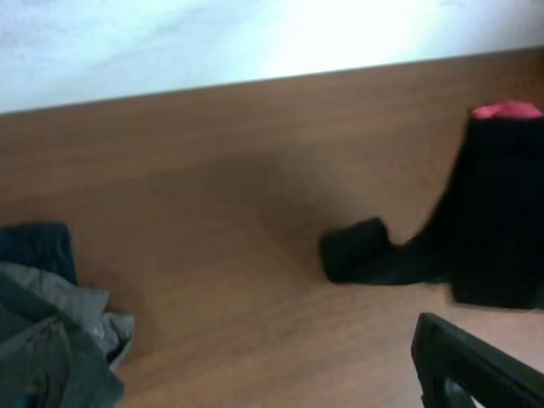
depth of the surface at (0, 152) (cm) = 48.0
greater camera distance (the surface at (186, 181), the surface at (119, 338)) = surface at (186, 181)
foreground pick, the surface at (125, 387) vs the surface at (42, 213) = surface at (125, 387)
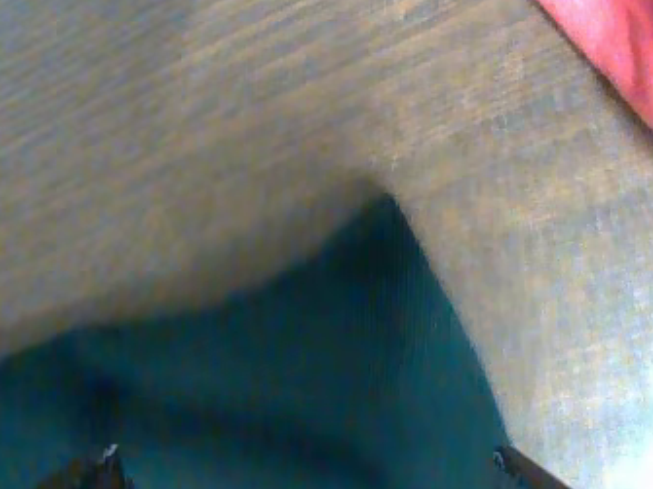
depth of the surface at (312, 386) (cm) = 14.8
greater camera distance (the surface at (193, 78), the surface at (576, 349)) = surface at (193, 78)
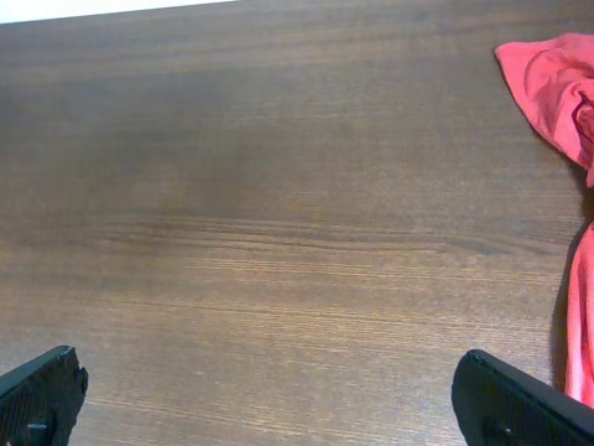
depth of the surface at (469, 368) (cm) = 9.3
greater camera distance (the surface at (151, 416), the surface at (447, 50)) = surface at (447, 50)
